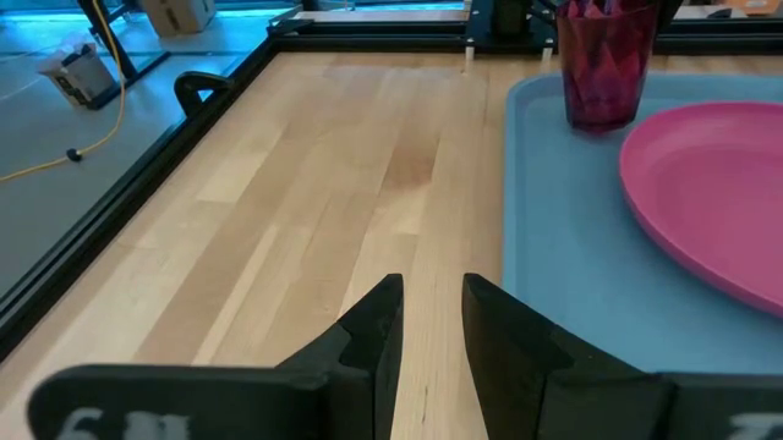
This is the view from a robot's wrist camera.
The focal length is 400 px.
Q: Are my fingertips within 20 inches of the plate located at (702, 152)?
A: Yes
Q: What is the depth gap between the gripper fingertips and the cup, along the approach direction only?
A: About 11.0 inches
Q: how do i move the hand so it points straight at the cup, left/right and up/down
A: Right 6.7 inches; up 3.6 inches
